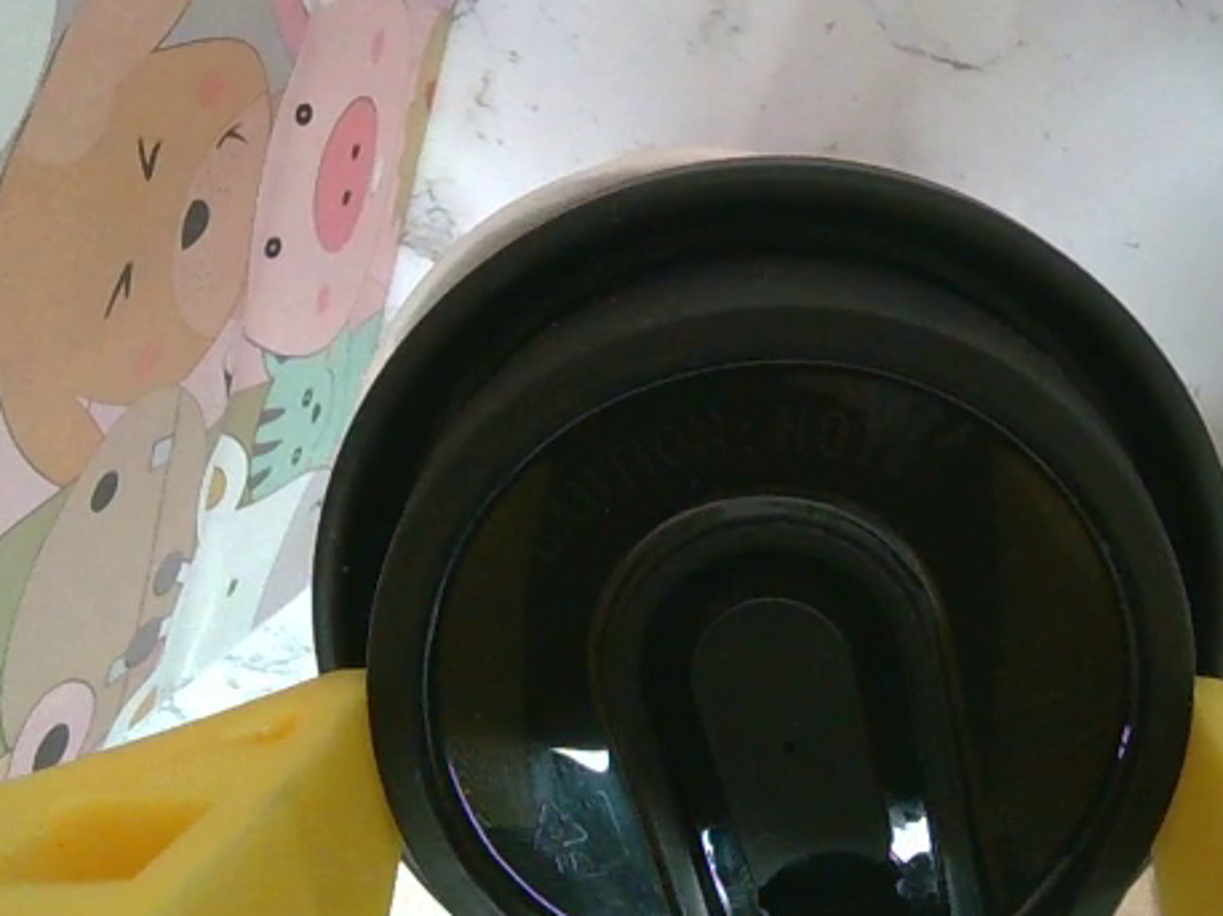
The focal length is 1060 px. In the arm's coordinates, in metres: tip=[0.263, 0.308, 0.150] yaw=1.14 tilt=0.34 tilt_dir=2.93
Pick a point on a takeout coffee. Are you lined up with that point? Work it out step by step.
Takeout coffee: at (783, 567)
Going straight down, the gripper lands at: (773, 734)
Error right in the image ≈ 0.001 m
Error up in the image ≈ 0.018 m
Image right, in the arm's axes = (cos(yaw), sin(yaw)) = (cos(1.14), sin(1.14)) = (0.418, 0.909)
Image up, in the arm's axes = (-sin(yaw), cos(yaw)) = (-0.909, 0.418)
Move = error right × image right + error up × image up = 0.001 × (0.418, 0.909) + 0.018 × (-0.909, 0.418) = (-0.016, 0.008) m
Goal = tip + move = (0.263, 0.308) + (-0.016, 0.008) = (0.247, 0.316) m
Distance to move = √((-0.016)² + 0.008²) = 0.018 m
Lined up (within 0.02 m)? 0.018 < 0.02, so yes
